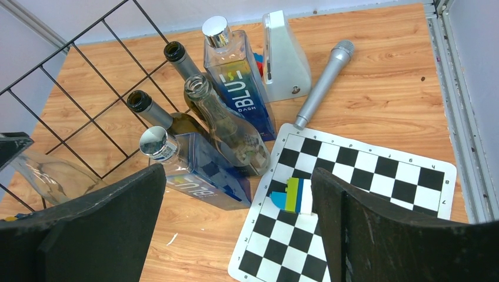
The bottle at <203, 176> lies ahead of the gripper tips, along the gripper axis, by 8.3 cm.
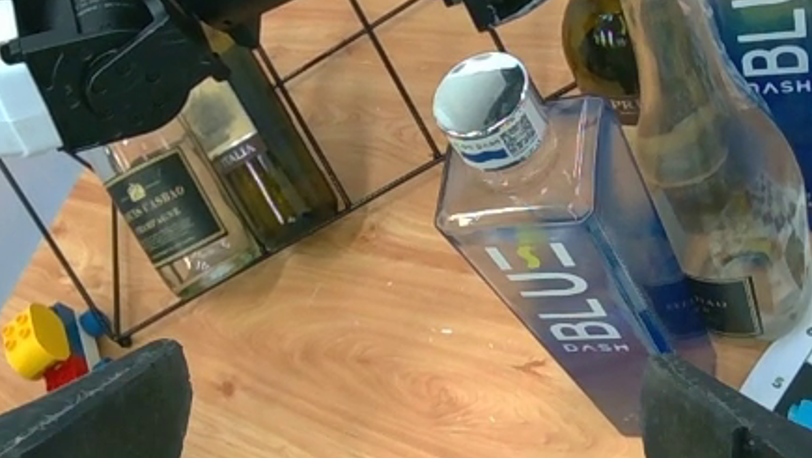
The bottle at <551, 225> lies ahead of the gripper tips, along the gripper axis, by 10.4 cm.
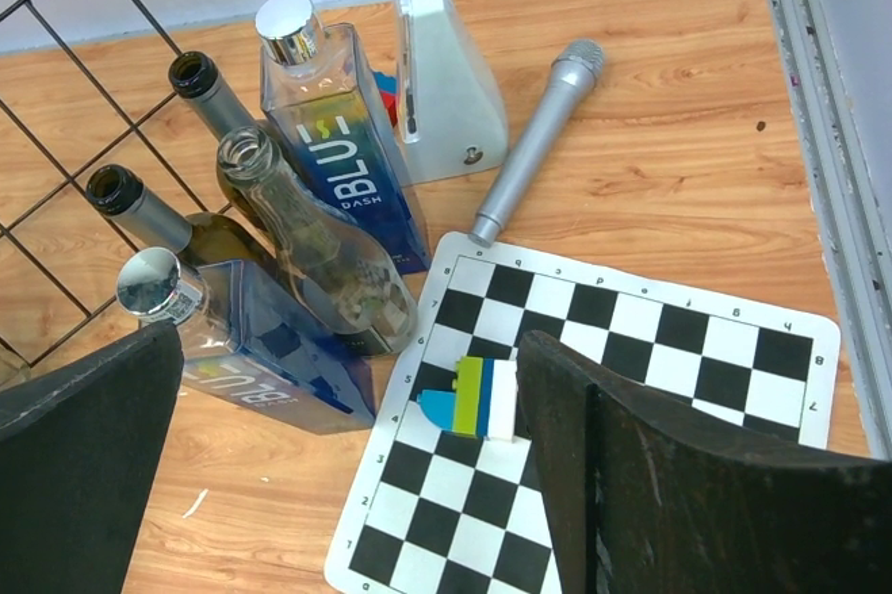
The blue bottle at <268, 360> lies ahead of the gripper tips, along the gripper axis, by 8.4 cm.
